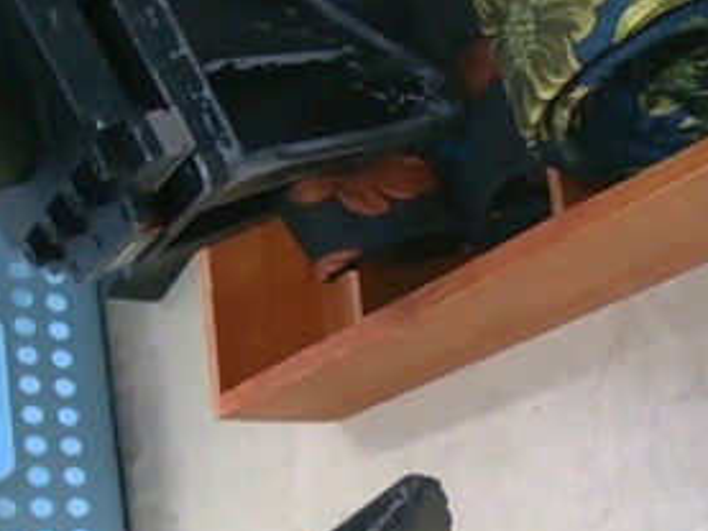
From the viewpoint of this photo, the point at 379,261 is 296 millimetres away.
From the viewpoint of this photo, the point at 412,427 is 377 millimetres away.
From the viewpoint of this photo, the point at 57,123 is 242 millimetres away.
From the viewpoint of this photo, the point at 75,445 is 549 millimetres away.
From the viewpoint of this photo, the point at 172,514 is 515 millimetres away.
